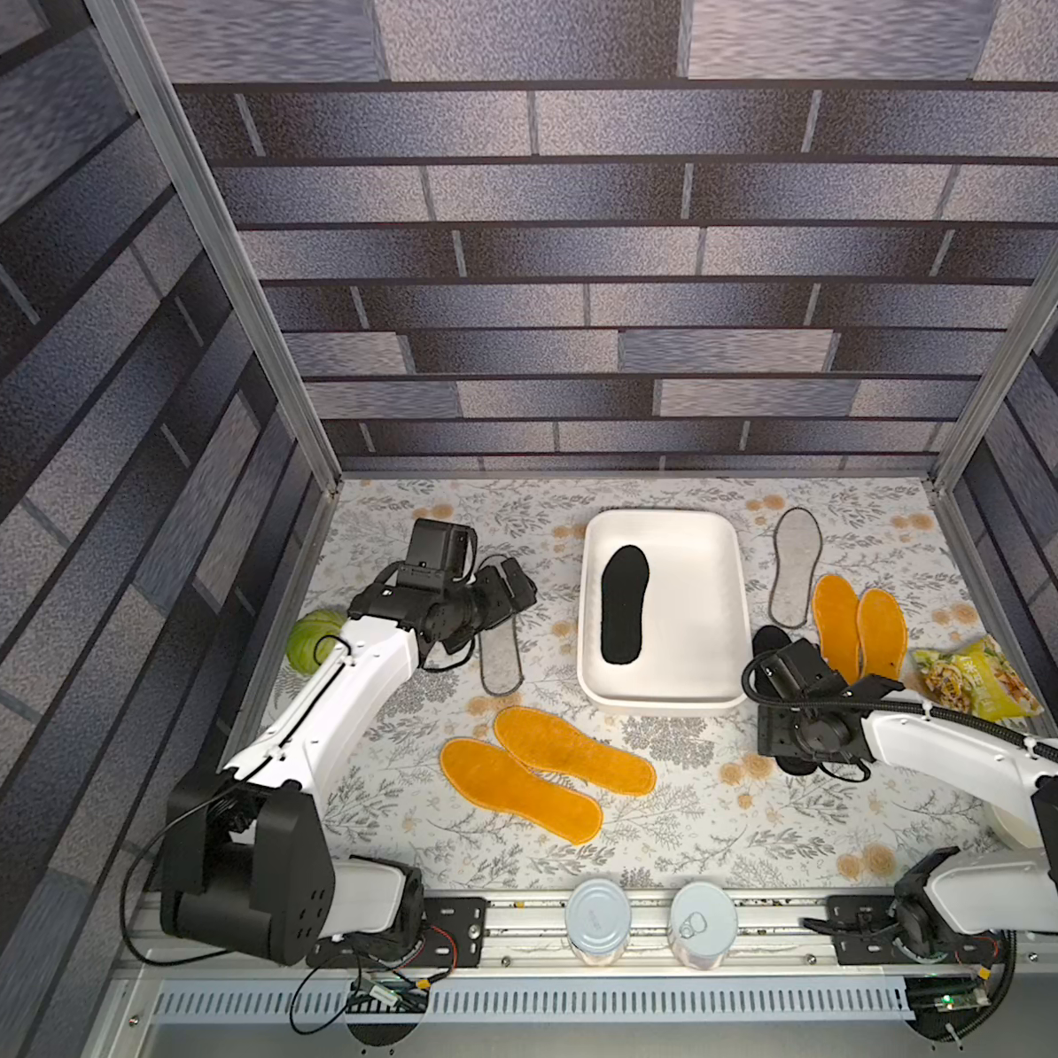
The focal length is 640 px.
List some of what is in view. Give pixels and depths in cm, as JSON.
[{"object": "orange fuzzy insole", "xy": [536, 740], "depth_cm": 90.1}, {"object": "orange fuzzy insole", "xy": [481, 774], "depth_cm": 87.2}, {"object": "aluminium base rail", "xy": [863, 967], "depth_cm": 73.3}]
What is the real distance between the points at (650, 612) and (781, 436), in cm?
44.5
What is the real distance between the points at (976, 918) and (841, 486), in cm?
77.5
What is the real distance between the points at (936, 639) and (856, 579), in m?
0.152
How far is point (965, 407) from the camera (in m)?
1.150
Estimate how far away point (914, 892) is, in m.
0.666
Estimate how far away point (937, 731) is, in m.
0.563
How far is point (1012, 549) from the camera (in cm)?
107.4
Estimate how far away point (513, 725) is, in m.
0.918
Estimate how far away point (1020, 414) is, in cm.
105.9
